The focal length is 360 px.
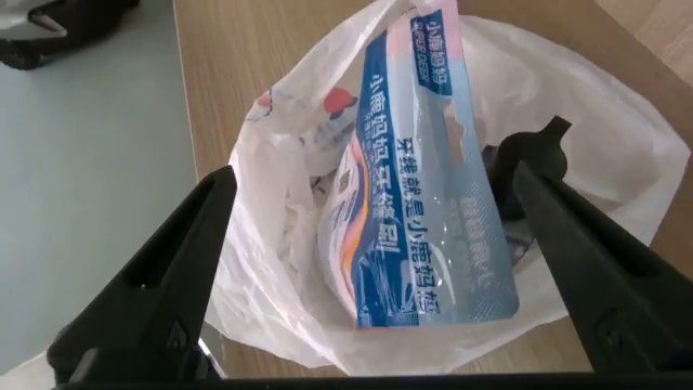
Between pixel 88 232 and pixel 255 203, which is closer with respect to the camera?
pixel 255 203

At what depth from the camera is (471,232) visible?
129mm

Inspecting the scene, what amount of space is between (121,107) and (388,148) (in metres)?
1.534

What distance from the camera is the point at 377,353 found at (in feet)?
0.616

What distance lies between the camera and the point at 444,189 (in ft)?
0.446

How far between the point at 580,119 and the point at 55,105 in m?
1.807

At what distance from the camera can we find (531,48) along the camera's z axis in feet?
0.788

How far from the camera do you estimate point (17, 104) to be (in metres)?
1.452

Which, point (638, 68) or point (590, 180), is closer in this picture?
point (590, 180)

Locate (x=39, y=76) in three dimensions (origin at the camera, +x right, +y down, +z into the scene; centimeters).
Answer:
(-131.4, -49.6, 151.3)

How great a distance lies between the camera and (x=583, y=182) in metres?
0.229

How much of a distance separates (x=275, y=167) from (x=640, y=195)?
0.758 feet

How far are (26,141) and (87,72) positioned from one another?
36.7 centimetres

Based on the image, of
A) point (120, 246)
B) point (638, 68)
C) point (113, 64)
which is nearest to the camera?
point (638, 68)

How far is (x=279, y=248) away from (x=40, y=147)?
159.0cm

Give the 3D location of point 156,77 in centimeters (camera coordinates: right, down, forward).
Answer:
(-75.9, -46.1, 142.1)

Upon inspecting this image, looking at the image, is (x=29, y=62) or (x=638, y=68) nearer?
(x=638, y=68)

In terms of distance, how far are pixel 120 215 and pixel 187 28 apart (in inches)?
36.63

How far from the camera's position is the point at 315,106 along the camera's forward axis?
314mm

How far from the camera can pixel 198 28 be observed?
1.446 ft

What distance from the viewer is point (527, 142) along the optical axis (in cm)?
16.6

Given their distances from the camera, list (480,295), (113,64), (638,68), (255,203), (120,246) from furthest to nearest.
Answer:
(113,64)
(120,246)
(638,68)
(255,203)
(480,295)

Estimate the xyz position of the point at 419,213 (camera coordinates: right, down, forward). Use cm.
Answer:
(2.8, 0.8, 13.5)
